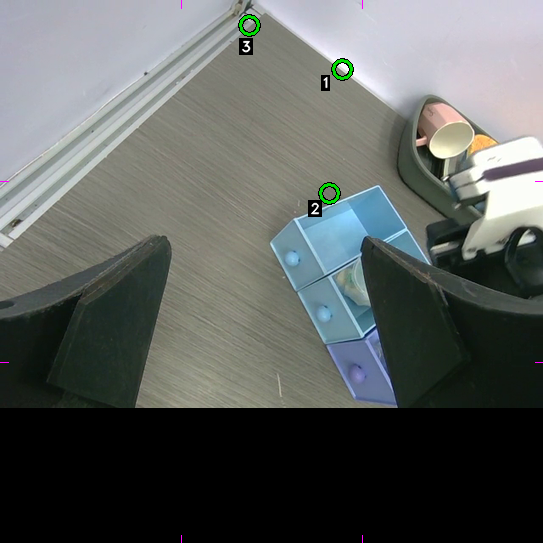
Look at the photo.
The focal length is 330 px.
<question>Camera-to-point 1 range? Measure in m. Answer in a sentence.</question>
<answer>The range from the camera to point 1 is 0.712 meters.</answer>
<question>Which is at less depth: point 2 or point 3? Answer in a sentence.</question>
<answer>Of point 2 and point 3, nearest the camera position is point 2.</answer>
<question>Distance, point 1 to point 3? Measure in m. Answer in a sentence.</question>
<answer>The Euclidean distance from point 1 to point 3 measures 0.216 meters.</answer>
